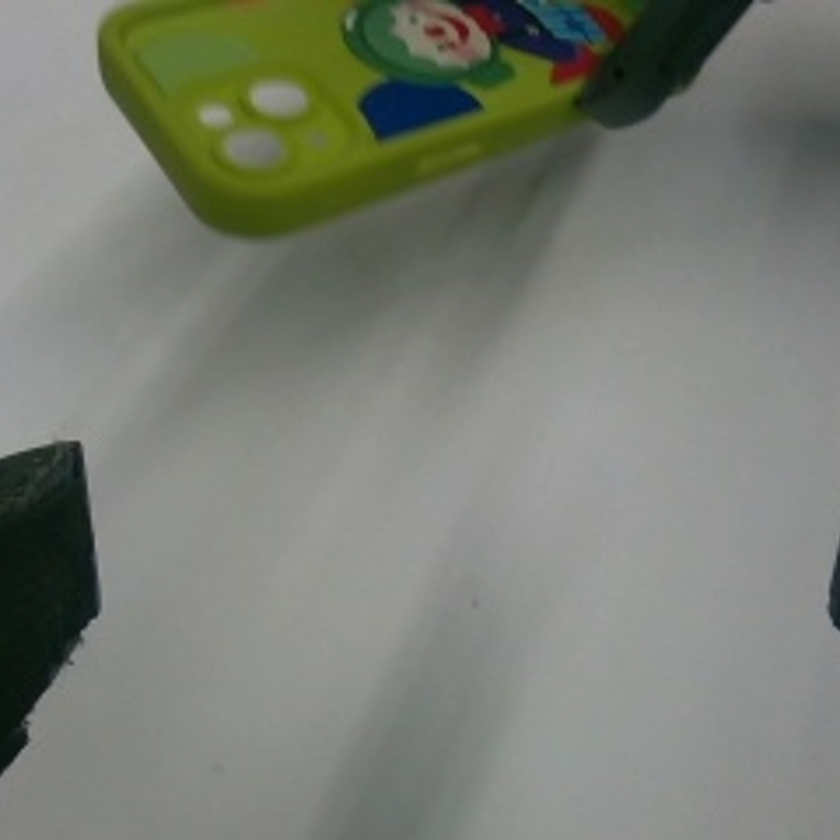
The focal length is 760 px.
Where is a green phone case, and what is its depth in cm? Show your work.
Location: (306, 103)
Opposite edges: (127, 117), (582, 117)
Apparent span = 582 - 127 = 455 px
True span ≈ 10.8 cm
Distance = focal length × true span / apparent span = 760 × 10.8 / 455 = 18.0 cm
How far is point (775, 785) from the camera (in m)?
0.175
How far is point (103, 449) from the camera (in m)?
0.212
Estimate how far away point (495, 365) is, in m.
0.234
